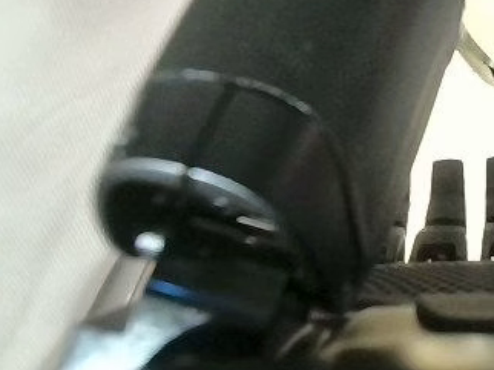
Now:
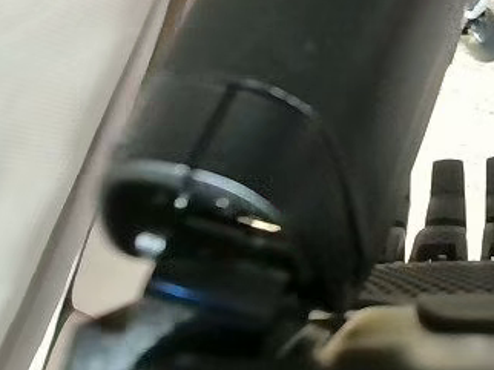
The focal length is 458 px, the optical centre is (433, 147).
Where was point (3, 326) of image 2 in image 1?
[68, 347]
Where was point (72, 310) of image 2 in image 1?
hidden
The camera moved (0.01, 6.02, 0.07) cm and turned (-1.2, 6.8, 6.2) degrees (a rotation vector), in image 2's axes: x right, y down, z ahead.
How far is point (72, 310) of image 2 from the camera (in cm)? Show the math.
In image 1: hidden, so can't triangulate
Depth by eye ~ 43.3 cm
